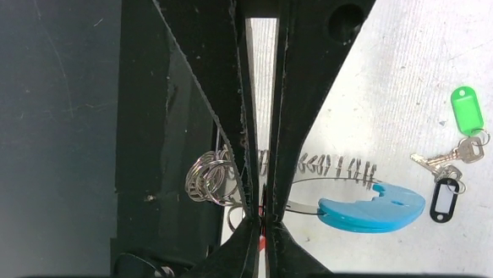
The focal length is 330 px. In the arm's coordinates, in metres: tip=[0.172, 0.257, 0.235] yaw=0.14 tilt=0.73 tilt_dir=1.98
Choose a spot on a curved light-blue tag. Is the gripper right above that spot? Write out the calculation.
Curved light-blue tag: at (339, 213)
Where the gripper would land: (315, 162)
Offset right in the image ≈ 0.033 m
Offset up in the image ≈ 0.005 m (measured in the arm's xy plane; from this camera angle, the point appears below the landing spot)
Image right, in the arm's axes = (cos(yaw), sin(yaw)) = (cos(0.14), sin(0.14)) = (0.990, 0.140)
Image up, in the arm's axes = (-sin(yaw), cos(yaw)) = (-0.140, 0.990)
Move = offset right * image right + offset up * image up = 0.033 * (0.990, 0.140) + 0.005 * (-0.140, 0.990) = (0.032, 0.010) m
Goal = tip + move = (0.172, 0.257) + (0.032, 0.010) = (0.204, 0.267) m
Distance to move = sqrt(0.032^2 + 0.010^2) = 0.034 m
Lined up (within 0.02 m)? 0.034 >= 0.02, so no
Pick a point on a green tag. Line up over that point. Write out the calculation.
Green tag: at (467, 109)
Where the gripper would land: (315, 162)
Offset right in the image ≈ 0.149 m
Offset up in the image ≈ 0.058 m
Image right, in the arm's axes = (cos(yaw), sin(yaw)) = (cos(0.14), sin(0.14)) = (0.990, 0.140)
Image up, in the arm's axes = (-sin(yaw), cos(yaw)) = (-0.140, 0.990)
Move = offset right * image right + offset up * image up = 0.149 * (0.990, 0.140) + 0.058 * (-0.140, 0.990) = (0.139, 0.078) m
Goal = tip + move = (0.172, 0.257) + (0.139, 0.078) = (0.311, 0.335) m
Distance to move = sqrt(0.139^2 + 0.078^2) = 0.159 m
Lined up before the move (within 0.02 m)? 0.159 >= 0.02, so no
